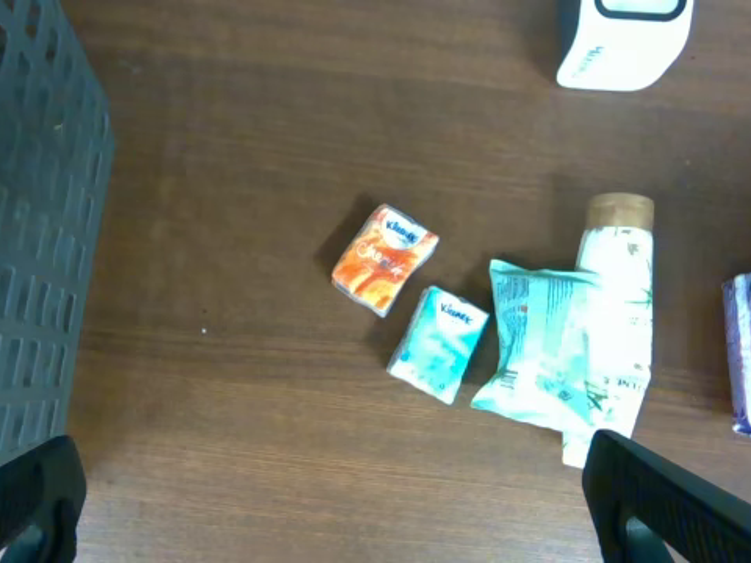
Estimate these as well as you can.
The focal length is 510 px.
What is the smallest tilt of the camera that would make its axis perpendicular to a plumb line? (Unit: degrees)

77 degrees

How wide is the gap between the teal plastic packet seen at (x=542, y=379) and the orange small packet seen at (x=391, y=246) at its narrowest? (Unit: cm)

5 centimeters

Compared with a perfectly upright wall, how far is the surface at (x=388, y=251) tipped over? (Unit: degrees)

86 degrees

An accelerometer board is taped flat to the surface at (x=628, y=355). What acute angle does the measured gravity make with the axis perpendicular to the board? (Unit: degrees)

14 degrees

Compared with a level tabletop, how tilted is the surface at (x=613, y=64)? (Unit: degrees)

84 degrees

